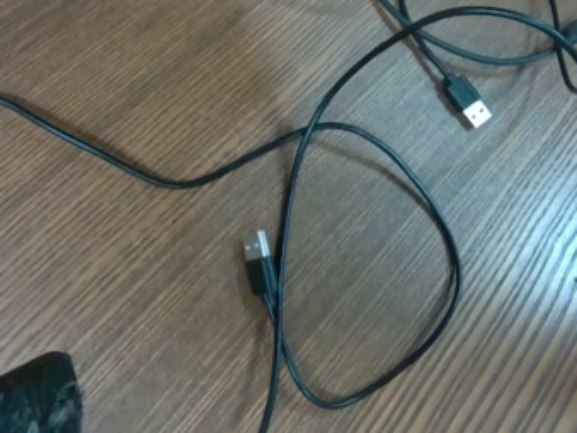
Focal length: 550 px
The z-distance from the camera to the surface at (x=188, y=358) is 251 mm.
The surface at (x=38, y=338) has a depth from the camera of 237 mm.
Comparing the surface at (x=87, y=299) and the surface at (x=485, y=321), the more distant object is the surface at (x=485, y=321).
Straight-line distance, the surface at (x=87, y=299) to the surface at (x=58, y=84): 96 mm.
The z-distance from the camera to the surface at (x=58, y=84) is 256 mm.
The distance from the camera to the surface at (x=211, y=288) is 258 mm.
